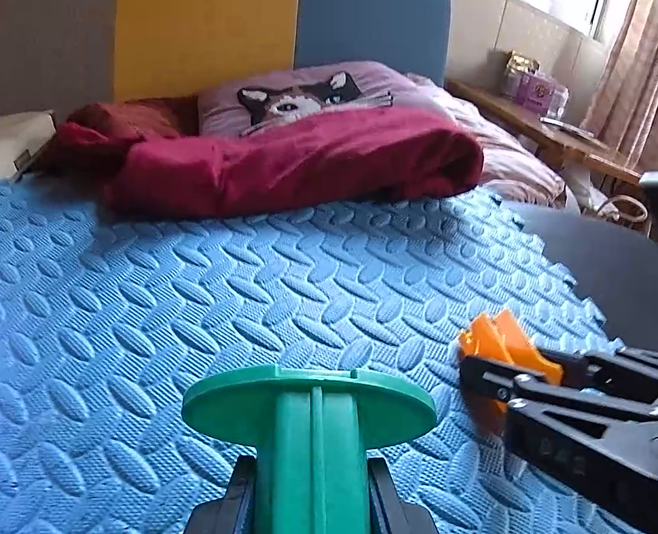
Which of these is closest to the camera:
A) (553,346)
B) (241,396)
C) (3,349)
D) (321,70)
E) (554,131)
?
(241,396)

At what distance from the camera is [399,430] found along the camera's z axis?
118 millimetres

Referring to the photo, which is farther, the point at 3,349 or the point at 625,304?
the point at 625,304

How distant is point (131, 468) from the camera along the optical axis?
13.5 cm

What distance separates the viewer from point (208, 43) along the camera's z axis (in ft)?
2.494

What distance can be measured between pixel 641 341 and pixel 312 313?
288 mm

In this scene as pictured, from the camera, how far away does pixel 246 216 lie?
0.298m

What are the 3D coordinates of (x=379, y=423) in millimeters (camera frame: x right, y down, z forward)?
(15, 45, 114)

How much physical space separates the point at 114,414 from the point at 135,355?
3.5 centimetres

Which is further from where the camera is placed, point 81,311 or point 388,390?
point 81,311

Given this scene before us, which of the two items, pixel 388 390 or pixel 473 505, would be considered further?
pixel 473 505

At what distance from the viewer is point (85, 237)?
0.834 ft

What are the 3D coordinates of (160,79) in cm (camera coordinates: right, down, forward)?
(-33.7, -41.2, 76.6)

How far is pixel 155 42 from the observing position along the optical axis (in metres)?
0.725

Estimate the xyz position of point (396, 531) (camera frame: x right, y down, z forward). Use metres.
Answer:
(0.015, 0.055, 0.074)

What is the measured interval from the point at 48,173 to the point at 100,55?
549 mm

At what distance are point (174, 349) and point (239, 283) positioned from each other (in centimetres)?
6.1

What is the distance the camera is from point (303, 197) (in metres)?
0.310

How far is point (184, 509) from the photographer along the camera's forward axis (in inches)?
4.98

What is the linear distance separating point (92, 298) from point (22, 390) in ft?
0.228

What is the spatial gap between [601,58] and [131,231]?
1802 millimetres

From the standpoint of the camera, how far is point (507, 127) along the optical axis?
100.2 centimetres

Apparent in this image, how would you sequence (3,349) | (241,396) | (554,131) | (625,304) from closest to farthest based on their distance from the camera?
(241,396)
(3,349)
(625,304)
(554,131)
